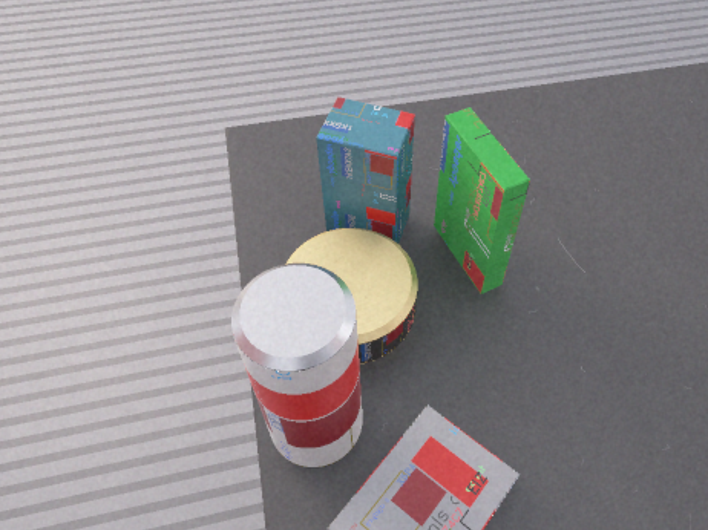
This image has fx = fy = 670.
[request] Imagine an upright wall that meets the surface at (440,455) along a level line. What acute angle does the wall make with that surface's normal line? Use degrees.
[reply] 0
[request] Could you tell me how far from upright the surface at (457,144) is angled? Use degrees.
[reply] 1
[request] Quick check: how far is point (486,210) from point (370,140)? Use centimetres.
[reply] 8.0
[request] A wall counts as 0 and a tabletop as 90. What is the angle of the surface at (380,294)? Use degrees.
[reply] 90
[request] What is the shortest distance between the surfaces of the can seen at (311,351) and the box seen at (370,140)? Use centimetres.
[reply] 10.1
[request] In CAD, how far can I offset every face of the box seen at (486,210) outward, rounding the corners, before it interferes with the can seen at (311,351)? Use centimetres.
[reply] 10.9
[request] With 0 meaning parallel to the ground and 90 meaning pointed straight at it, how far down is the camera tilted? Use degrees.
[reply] 56
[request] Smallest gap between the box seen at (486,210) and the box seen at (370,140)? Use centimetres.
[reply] 1.9
